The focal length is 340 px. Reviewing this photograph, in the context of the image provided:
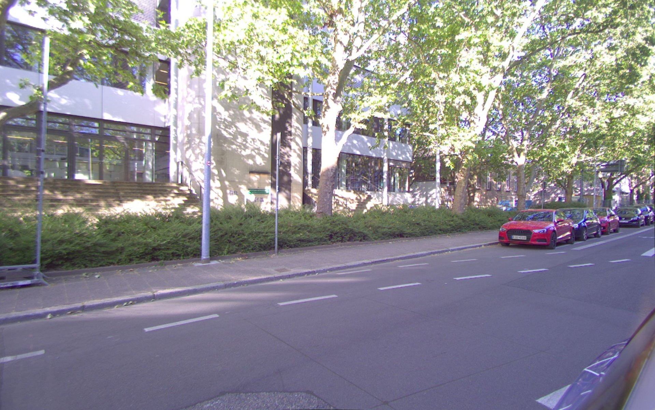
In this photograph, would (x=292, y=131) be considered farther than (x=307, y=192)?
No

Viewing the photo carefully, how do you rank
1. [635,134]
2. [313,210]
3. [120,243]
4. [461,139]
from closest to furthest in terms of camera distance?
[120,243], [313,210], [461,139], [635,134]

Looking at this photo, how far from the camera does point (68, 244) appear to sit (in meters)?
6.49

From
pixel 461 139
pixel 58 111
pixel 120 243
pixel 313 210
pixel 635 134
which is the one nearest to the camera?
pixel 120 243

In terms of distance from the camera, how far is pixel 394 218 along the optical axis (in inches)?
562

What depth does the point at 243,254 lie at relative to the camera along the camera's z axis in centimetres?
877

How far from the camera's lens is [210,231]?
9.08 m

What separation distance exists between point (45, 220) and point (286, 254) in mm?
5349

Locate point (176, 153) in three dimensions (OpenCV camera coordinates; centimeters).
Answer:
(-708, -221, 1632)

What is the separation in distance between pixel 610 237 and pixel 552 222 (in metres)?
6.03

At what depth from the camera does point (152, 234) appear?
7.96 m

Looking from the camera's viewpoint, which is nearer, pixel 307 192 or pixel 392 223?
pixel 392 223

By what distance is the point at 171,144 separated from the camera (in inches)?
637

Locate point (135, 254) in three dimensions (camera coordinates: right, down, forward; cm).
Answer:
(-406, 111, 734)

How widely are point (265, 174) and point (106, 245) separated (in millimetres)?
11497

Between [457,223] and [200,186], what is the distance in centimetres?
1240

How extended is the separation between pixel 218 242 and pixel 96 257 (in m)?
2.74

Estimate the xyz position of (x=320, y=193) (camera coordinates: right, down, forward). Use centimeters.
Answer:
(-10, -25, 1145)

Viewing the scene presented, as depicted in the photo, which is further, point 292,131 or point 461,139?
point 292,131

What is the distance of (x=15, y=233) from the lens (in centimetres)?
672

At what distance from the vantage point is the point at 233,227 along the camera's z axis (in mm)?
9153

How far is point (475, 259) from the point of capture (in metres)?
9.53

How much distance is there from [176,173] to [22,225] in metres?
9.68
